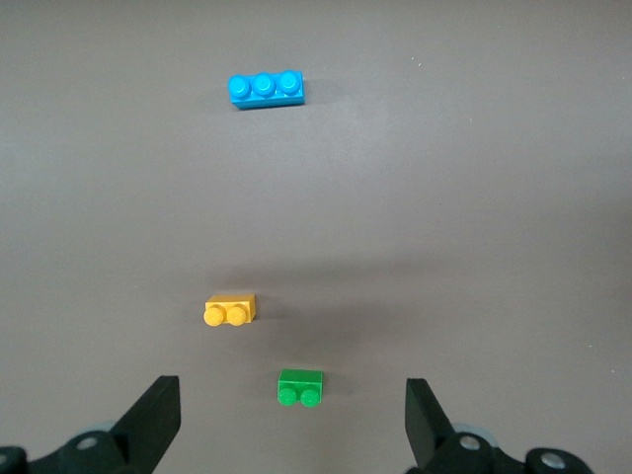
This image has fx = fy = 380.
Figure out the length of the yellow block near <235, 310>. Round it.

around 7 centimeters

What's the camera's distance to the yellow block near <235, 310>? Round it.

around 52 centimeters

